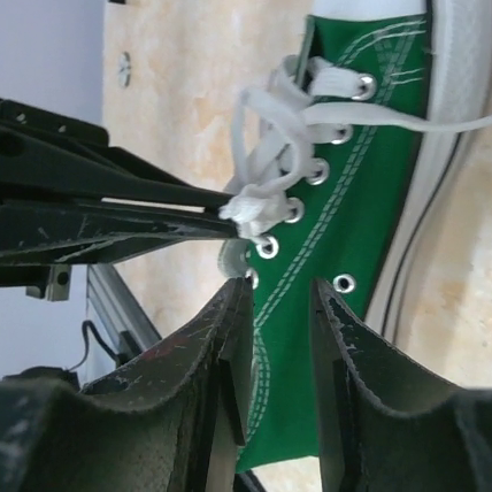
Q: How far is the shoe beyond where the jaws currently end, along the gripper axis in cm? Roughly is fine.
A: approx. 6 cm
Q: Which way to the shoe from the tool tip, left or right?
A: right
